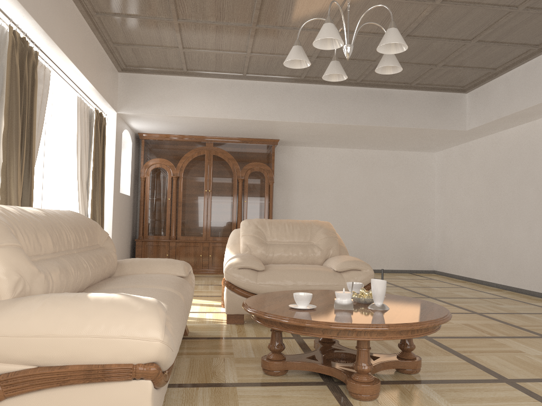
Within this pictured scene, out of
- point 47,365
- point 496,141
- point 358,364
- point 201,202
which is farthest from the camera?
point 201,202

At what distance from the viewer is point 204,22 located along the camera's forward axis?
480 centimetres

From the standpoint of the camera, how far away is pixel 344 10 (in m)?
4.43

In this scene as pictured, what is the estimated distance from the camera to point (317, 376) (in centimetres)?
260

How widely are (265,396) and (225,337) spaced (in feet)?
4.00

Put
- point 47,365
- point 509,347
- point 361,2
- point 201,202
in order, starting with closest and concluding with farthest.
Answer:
point 47,365, point 509,347, point 361,2, point 201,202

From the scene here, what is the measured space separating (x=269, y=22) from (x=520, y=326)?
3.72 meters

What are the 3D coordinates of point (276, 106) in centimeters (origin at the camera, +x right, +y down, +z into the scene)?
(7, -136, 660)

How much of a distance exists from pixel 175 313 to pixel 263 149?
604 centimetres

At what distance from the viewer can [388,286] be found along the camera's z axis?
263 inches

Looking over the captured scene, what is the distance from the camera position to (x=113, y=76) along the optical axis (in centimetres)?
604

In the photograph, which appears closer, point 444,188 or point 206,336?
point 206,336

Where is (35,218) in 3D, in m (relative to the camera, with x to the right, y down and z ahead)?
(-1.13, 0.07, 2.25)

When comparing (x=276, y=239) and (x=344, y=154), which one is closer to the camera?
(x=276, y=239)

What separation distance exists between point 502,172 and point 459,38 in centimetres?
259

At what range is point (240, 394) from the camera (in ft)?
7.52

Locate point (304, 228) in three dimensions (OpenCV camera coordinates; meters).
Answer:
(0.33, 0.26, 4.67)

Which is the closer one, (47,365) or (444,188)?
(47,365)

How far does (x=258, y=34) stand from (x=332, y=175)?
13.3 feet

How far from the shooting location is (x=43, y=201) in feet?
20.3

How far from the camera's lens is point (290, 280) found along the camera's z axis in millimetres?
3947

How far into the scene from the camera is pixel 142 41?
5374 mm

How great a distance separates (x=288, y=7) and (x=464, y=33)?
194 cm
